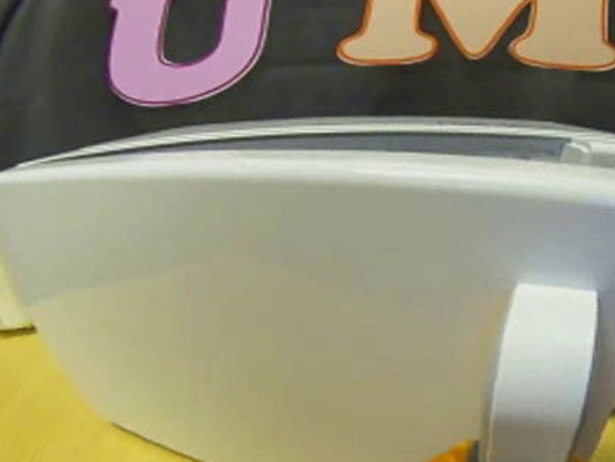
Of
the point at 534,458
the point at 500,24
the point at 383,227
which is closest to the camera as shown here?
the point at 534,458

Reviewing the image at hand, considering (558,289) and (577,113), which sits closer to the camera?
(558,289)

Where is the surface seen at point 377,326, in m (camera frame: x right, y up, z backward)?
(0.021, -0.033, -0.144)

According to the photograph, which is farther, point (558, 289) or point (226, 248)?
point (226, 248)

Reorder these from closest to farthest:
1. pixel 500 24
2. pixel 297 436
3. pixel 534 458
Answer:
pixel 534 458 < pixel 297 436 < pixel 500 24

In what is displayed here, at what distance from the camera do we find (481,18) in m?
0.531

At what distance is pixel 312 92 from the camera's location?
60.1 centimetres

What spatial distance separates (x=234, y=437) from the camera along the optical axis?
21.6cm

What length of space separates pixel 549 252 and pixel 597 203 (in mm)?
19

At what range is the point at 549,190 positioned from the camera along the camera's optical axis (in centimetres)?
10.4

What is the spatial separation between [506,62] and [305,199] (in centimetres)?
53.3

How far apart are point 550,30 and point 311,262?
571 millimetres

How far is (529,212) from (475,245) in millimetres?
18

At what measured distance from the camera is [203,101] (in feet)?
2.062

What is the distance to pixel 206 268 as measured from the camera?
168 millimetres

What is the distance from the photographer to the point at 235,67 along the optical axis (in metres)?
0.606

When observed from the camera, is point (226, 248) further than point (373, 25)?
No

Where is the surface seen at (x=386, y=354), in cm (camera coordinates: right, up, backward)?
(2.4, -4.5, -14.6)

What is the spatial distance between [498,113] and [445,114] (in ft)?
0.233

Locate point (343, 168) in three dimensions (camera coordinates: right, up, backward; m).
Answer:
(0.009, 0.020, -0.132)

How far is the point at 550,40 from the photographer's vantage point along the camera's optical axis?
0.523m

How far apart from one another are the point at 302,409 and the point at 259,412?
2.6 cm

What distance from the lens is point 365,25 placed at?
1.833 ft
